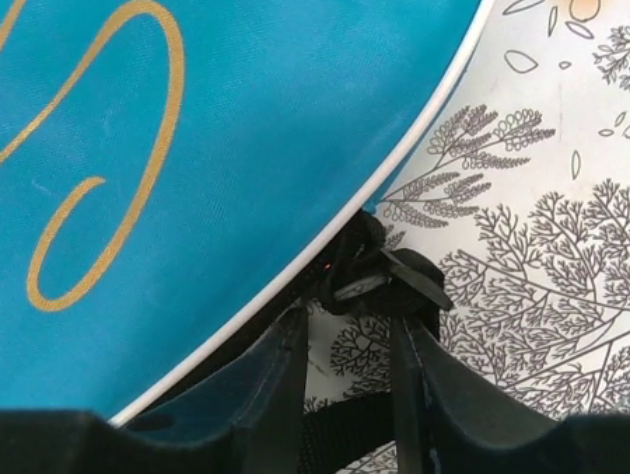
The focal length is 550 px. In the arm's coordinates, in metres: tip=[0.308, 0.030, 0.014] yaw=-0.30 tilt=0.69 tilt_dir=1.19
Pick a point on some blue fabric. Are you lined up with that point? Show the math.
Blue fabric: pixel (322, 18)
Spot straight below the gripper: (347, 316)
Offset right in the image ≈ -0.007 m
Offset up in the image ≈ 0.075 m
Image right, in the arm's axes = (cos(yaw), sin(yaw)) = (cos(-0.30), sin(-0.30)) = (0.955, -0.296)
Image up, in the arm's axes = (-sin(yaw), cos(yaw)) = (0.296, 0.955)
Move = offset right * image right + offset up * image up = -0.007 * (0.955, -0.296) + 0.075 * (0.296, 0.955) = (0.016, 0.074) m
Goal = tip + move = (0.308, 0.030) + (0.016, 0.074) = (0.324, 0.104) m
Length of the move = sqrt(0.016^2 + 0.074^2) = 0.076 m
Lined up (within 0.02 m)? 0.076 >= 0.02, so no
